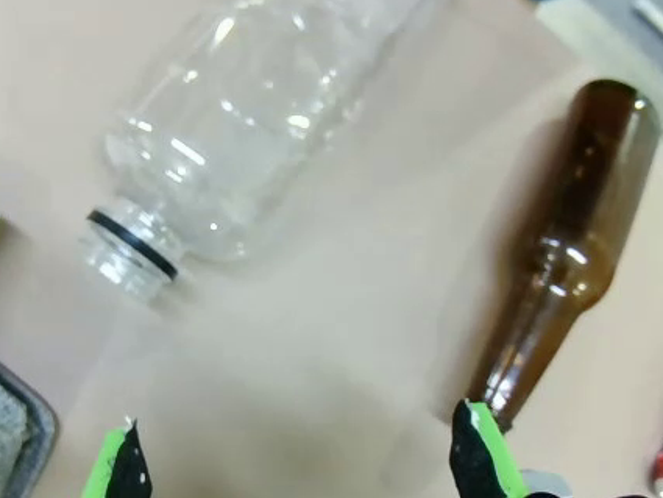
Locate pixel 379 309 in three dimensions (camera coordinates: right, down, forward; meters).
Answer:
(0.021, 0.025, 0.237)

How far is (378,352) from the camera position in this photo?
23.3 cm

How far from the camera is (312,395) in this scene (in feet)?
0.747

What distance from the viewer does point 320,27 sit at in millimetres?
249

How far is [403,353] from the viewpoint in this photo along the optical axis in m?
0.234

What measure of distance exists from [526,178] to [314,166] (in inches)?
3.90

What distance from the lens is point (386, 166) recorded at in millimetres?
248

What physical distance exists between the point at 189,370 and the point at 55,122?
0.405 feet

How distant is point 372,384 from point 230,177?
4.16 inches

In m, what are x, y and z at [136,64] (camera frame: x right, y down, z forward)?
(-0.085, -0.084, 0.236)

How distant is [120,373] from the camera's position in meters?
0.219

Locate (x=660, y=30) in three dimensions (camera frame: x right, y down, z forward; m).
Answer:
(0.792, -0.529, 1.127)

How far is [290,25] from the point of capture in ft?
0.817

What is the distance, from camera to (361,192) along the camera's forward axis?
0.806 feet

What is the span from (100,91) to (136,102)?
17 mm

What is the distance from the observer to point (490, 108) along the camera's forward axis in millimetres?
257

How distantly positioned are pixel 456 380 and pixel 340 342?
0.172 feet

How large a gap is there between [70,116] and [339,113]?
0.387 feet
